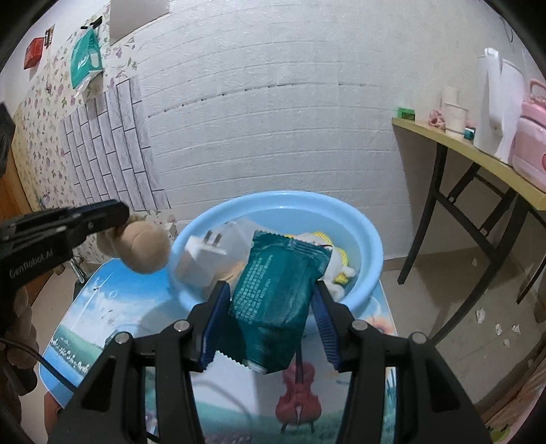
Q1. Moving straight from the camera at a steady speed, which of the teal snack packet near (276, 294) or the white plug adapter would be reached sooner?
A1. the teal snack packet

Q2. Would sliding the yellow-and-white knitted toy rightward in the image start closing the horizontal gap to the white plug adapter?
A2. no

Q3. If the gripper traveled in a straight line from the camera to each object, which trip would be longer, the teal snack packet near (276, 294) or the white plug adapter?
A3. the white plug adapter

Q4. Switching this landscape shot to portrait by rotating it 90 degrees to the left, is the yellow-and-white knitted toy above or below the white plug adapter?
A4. above

